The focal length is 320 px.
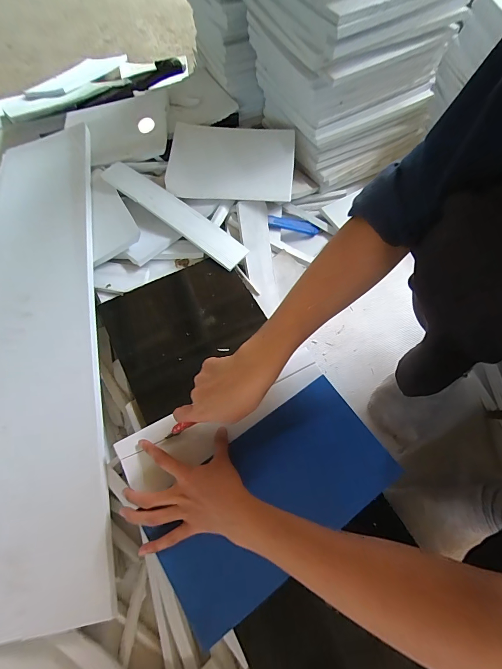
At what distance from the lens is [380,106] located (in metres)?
0.601

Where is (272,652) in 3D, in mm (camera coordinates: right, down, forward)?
(25, 373, 378)

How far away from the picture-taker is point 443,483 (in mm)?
444

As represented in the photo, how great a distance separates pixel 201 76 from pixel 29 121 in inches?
16.24

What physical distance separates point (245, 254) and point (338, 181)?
294 mm

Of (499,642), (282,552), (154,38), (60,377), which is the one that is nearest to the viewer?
(499,642)

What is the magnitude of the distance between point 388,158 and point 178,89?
1.567 ft

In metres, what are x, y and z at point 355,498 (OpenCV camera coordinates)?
(0.122, 0.191, 0.378)

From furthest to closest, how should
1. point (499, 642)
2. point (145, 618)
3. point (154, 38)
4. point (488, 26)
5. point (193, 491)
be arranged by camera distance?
point (154, 38) → point (488, 26) → point (145, 618) → point (193, 491) → point (499, 642)

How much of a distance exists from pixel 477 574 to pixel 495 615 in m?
0.030

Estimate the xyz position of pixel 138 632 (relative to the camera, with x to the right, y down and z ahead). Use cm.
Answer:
(-13.6, 36.1, 39.2)

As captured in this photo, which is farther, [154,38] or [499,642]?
[154,38]

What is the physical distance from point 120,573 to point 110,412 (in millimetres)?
209

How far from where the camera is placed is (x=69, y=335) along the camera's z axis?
51.0 cm

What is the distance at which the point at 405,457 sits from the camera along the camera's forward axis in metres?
0.477

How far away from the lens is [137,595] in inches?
15.75

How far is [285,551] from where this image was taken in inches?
10.29

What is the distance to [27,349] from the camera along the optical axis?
19.24 inches

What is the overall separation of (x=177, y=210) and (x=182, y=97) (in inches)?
12.22

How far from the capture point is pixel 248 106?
2.408ft

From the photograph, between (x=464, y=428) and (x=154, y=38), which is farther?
(x=154, y=38)

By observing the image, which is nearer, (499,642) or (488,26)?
(499,642)

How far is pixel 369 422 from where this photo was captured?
497 mm
